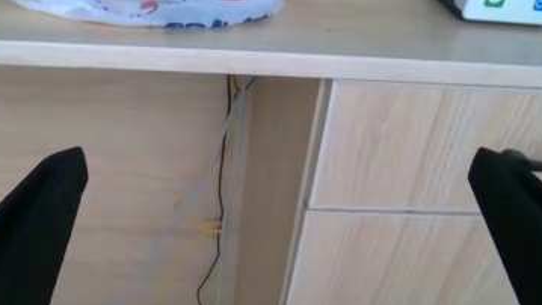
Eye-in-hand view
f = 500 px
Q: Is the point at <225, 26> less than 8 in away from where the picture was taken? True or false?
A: False
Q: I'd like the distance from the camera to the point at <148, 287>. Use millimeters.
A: Around 1172 mm
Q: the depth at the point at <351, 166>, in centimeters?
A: Around 43.5 cm
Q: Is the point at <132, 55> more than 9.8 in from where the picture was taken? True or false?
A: True
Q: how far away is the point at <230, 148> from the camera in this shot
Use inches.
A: Around 36.9 in
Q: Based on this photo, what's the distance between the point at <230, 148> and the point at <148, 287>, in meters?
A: Around 0.466 m
